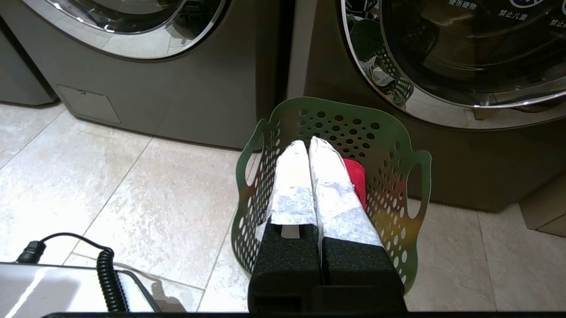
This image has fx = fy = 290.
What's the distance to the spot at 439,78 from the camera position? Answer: About 53.3 cm
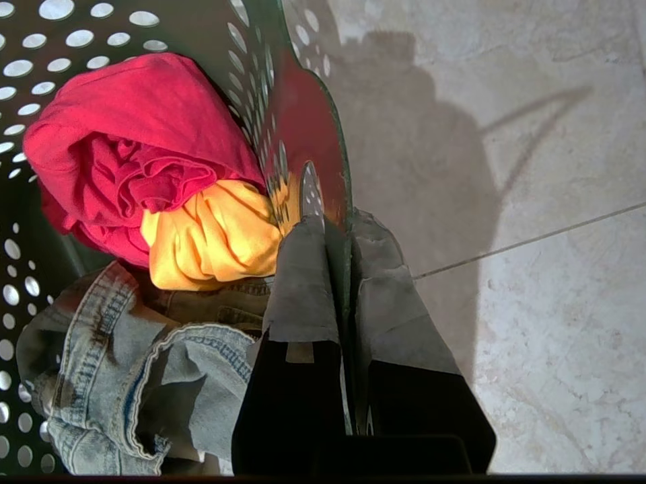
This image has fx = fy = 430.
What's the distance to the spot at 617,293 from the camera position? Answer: About 48.8 cm
